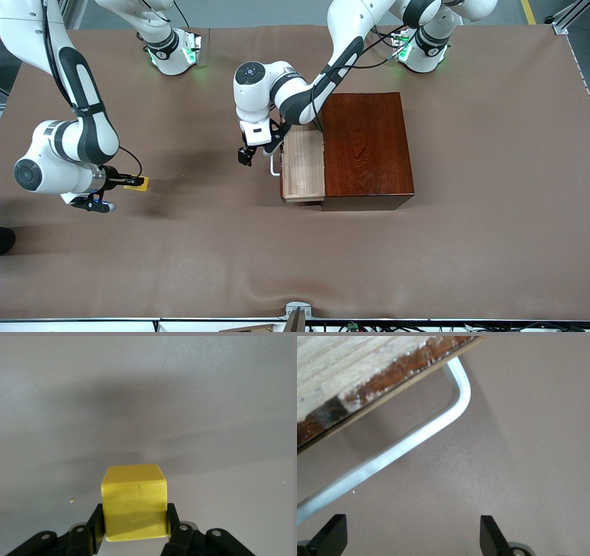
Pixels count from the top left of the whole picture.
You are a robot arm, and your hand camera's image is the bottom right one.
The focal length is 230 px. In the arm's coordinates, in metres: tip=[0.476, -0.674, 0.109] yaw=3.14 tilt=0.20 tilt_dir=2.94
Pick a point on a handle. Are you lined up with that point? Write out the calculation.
Handle: at (415, 440)
Where the gripper would land: (400, 480)
Gap right in the image ≈ -0.001 m
Gap up in the image ≈ 0.067 m
Image right, in the arm's axes = (cos(yaw), sin(yaw)) = (cos(3.14), sin(3.14)) = (-1.000, 0.002)
Image up, in the arm's axes = (-sin(yaw), cos(yaw)) = (-0.002, -1.000)
Move = gap right × image right + gap up × image up = -0.001 × (-1.000, 0.002) + 0.067 × (-0.002, -1.000) = (0.001, -0.067) m
New position = tip + move = (0.476, -0.674) + (0.001, -0.067) = (0.477, -0.741) m
Length of the move = √(0.001² + (-0.067)²) = 0.067 m
Lined up (within 0.02 m)? 0.067 ≥ 0.02, so no
